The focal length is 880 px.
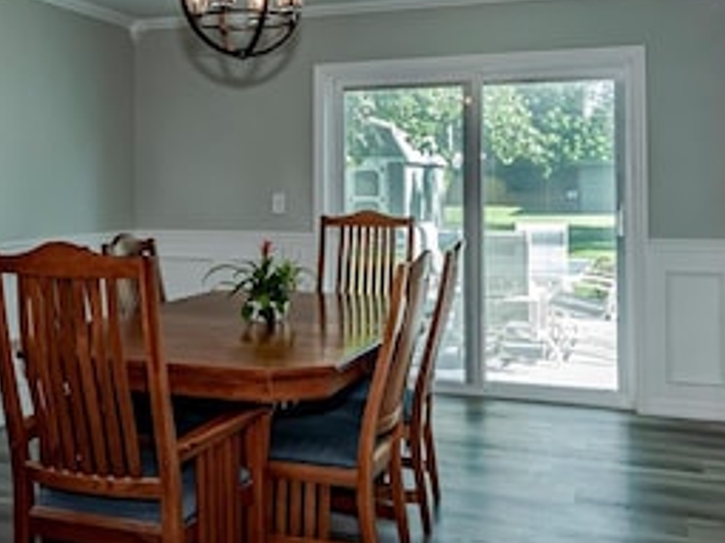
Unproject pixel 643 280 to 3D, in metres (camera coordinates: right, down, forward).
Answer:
(1.51, 0.04, 4.75)

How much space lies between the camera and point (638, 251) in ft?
15.6

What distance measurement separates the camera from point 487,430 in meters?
4.44

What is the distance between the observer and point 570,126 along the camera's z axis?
486 centimetres

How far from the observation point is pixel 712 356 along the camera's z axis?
4.66 metres

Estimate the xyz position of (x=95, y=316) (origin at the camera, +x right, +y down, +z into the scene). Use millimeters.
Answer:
(-632, 104, 2071)

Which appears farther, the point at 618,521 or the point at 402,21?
the point at 402,21

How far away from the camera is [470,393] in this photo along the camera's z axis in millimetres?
5131

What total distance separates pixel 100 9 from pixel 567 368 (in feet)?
11.3

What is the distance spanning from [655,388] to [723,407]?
343 mm

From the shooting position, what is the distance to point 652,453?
13.4 feet

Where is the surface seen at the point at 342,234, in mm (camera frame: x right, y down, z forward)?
(-96, -182, 4156)

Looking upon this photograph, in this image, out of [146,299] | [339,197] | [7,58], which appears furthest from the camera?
[339,197]

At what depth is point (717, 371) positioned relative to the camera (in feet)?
15.2

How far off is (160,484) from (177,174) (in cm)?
368

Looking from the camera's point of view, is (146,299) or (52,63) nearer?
(146,299)

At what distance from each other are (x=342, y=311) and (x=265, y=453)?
35.1 inches

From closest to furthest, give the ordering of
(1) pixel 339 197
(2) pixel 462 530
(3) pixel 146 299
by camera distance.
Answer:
1. (3) pixel 146 299
2. (2) pixel 462 530
3. (1) pixel 339 197

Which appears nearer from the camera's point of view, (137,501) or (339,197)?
(137,501)

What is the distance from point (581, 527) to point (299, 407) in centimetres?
110

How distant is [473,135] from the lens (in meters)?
5.02

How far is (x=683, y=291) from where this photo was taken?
15.4ft

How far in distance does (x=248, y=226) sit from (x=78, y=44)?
4.83 ft
